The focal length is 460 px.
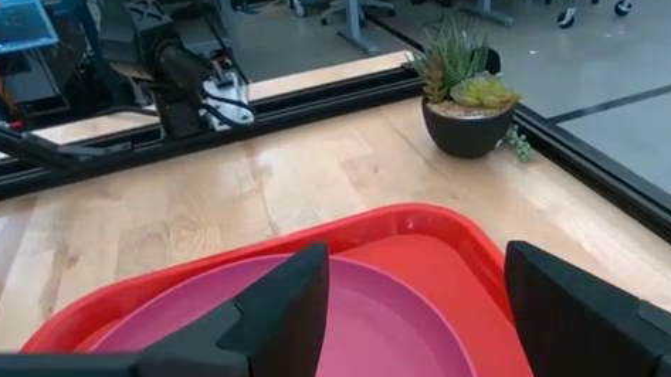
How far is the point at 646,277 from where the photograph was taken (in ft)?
1.085

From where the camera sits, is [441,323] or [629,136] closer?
[441,323]

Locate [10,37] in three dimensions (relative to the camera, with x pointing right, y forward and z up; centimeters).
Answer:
(-155.3, 229.0, 72.8)

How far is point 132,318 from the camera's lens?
1.059 feet

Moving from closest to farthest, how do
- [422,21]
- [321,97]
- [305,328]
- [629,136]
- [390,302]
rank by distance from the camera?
1. [305,328]
2. [390,302]
3. [321,97]
4. [629,136]
5. [422,21]

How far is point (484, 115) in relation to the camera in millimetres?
448

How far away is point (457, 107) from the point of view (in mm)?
468

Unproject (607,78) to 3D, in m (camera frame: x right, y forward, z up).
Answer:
(1.491, 2.364, 0.602)

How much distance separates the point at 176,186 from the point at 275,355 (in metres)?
0.488

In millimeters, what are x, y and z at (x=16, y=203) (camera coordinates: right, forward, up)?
(-357, 539, -16)

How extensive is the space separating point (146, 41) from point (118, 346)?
0.331m

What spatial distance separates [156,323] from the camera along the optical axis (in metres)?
0.331

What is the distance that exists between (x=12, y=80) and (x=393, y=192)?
8.881 feet

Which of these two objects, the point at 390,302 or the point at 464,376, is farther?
the point at 390,302

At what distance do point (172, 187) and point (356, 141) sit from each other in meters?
0.218

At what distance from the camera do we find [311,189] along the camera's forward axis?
19.15 inches

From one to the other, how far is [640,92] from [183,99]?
240.8 cm

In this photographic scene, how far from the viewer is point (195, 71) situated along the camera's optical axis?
0.545 meters

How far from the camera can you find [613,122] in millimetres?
1999

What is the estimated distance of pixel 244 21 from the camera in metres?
3.931

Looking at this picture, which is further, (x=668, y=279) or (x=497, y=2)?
(x=497, y=2)

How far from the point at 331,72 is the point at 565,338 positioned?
0.683 metres

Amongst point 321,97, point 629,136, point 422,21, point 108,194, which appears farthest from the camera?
point 422,21
